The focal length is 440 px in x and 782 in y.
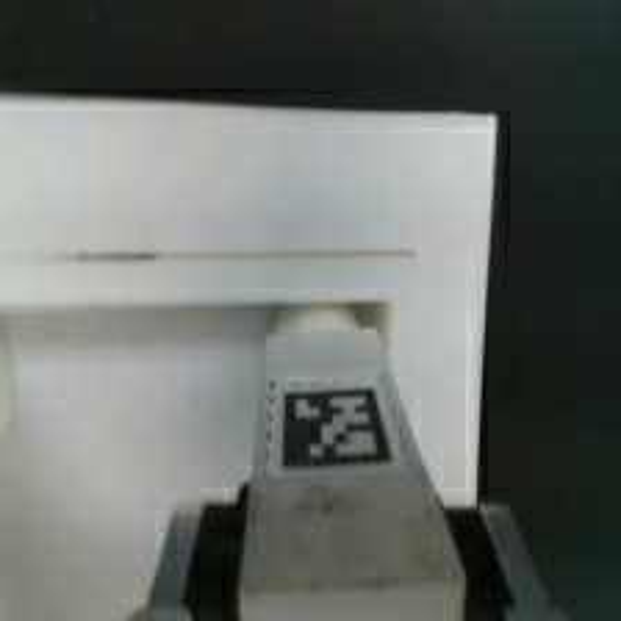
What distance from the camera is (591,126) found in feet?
0.484

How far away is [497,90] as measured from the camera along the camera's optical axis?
0.143 metres

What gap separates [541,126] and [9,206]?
6.20 inches

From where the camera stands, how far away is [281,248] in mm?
117

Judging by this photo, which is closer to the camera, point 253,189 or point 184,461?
point 253,189

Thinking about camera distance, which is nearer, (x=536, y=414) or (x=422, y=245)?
(x=422, y=245)

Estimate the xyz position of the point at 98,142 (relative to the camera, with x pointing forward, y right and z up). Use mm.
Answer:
(108, -53, 23)

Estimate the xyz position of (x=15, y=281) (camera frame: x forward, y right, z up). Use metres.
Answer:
(0.112, -0.076, 0.003)

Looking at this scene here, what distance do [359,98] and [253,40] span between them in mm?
34

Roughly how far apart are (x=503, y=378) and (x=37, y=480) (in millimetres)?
163

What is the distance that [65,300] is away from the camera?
11.4 centimetres

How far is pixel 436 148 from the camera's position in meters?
0.118

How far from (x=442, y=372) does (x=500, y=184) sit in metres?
0.048

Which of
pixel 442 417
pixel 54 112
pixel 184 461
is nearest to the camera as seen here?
pixel 54 112

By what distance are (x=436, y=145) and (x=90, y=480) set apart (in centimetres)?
12.7

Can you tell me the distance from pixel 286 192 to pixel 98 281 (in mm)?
50

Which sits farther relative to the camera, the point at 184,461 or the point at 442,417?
the point at 184,461

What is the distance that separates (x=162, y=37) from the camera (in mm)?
133

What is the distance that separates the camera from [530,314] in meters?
0.157

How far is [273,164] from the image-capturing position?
114mm

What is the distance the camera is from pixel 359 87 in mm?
139

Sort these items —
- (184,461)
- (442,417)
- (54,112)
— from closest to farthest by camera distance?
(54,112) < (442,417) < (184,461)

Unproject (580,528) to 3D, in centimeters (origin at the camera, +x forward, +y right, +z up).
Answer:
(17.2, 10.4, -4.9)
